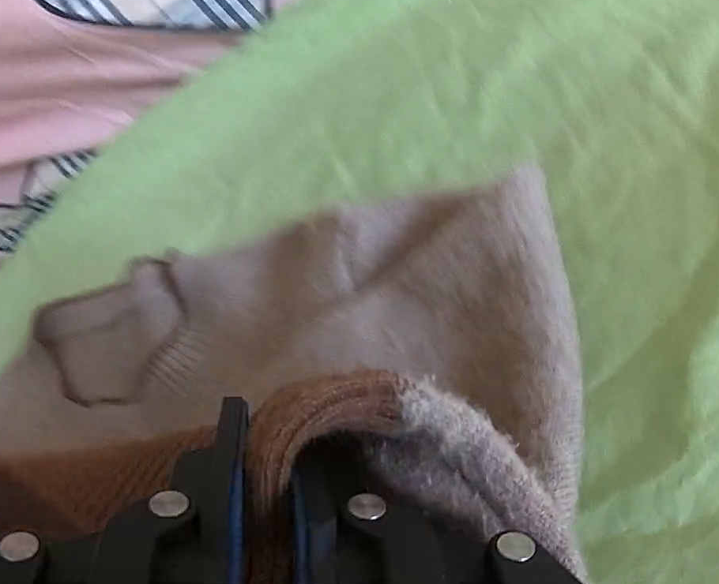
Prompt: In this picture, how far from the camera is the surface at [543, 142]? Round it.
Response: approx. 16 cm

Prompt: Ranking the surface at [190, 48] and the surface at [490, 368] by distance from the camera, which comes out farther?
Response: the surface at [190, 48]

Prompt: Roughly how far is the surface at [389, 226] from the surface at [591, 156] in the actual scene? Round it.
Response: approx. 7 cm

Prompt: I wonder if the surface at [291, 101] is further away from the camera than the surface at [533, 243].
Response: yes

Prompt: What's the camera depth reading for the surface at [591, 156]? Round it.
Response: approx. 15 cm

